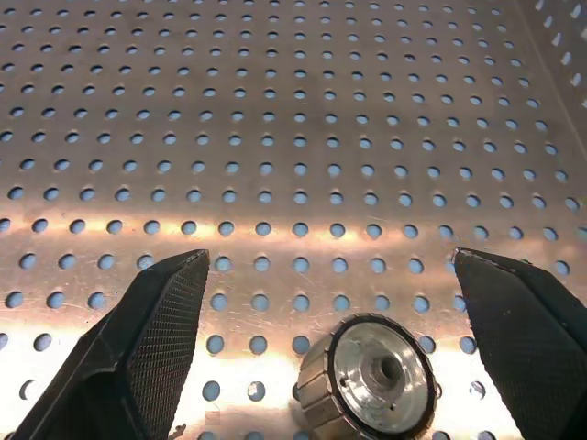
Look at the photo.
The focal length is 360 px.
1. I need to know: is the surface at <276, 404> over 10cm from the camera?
yes
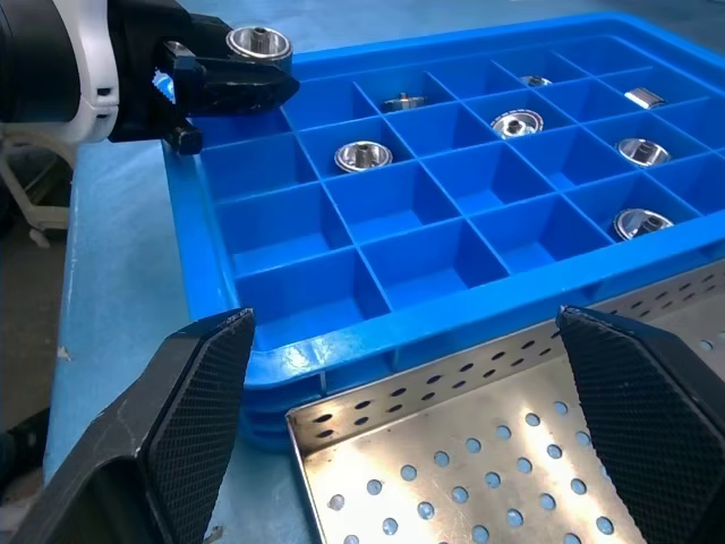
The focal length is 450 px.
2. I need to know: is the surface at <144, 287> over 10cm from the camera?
yes
